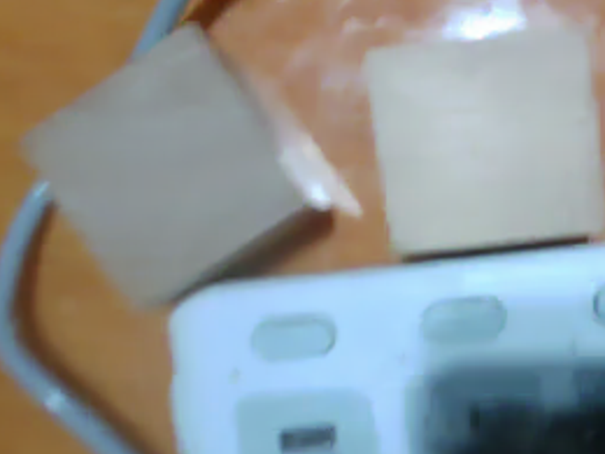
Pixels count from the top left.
quick q: pixel (66, 250) farther from cam than pixel (364, 327)? (yes/no) Yes.
Are the camera and pixel (350, 194) less than 360 mm apart? (yes/no) Yes.
For the log: distance between pixel (410, 406) and pixel (461, 413)? Use a full sentence. The distance of pixel (410, 406) from pixel (461, 413) is about 12 mm.
Along the viewing direction, how far away is pixel (294, 208)? Use a full sentence. The camera is separated from pixel (294, 208) by 240 mm.
I want to know how far pixel (406, 278) is from pixel (66, 250). Tell me briefly. Straight-line distance, pixel (406, 278) to pixel (66, 250): 103 mm.
